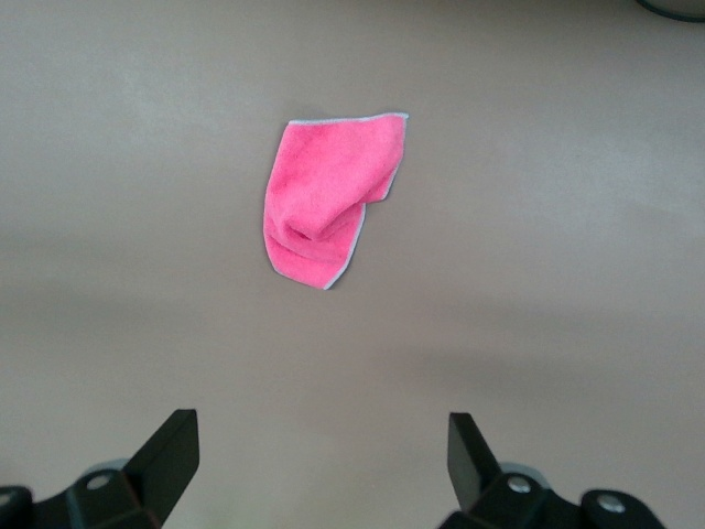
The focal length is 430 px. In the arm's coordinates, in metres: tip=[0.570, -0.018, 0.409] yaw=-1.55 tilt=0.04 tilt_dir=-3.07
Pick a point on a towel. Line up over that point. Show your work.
Towel: pixel (336, 165)
Going straight down, the gripper lands at: (343, 264)
Offset right in the image ≈ -0.007 m
Offset up in the image ≈ 0.127 m
Image right, in the arm's axes = (cos(yaw), sin(yaw)) = (cos(-1.55), sin(-1.55)) = (0.021, -1.000)
Image up, in the arm's axes = (-sin(yaw), cos(yaw)) = (1.000, 0.021)
Move = offset right * image right + offset up * image up = -0.007 * (0.021, -1.000) + 0.127 * (1.000, 0.021) = (0.127, 0.010) m
Goal = tip + move = (0.570, -0.018) + (0.127, 0.010) = (0.697, -0.008) m
Distance to move = sqrt(0.127^2 + 0.010^2) = 0.127 m
Lined up before moving (within 0.02 m)? 0.127 >= 0.02, so no
